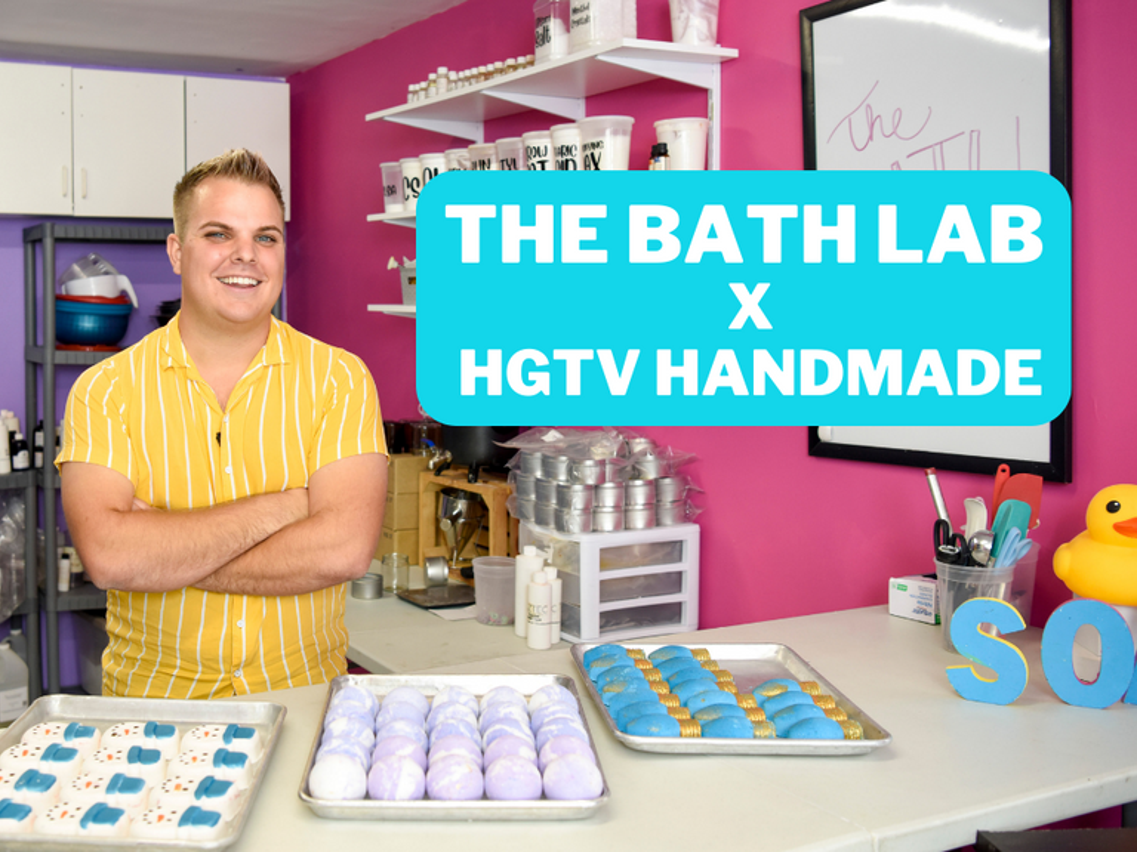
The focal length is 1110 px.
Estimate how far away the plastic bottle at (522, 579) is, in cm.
238.1
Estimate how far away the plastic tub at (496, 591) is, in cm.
257.0
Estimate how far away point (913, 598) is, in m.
1.923
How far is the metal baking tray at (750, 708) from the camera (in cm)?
137.5
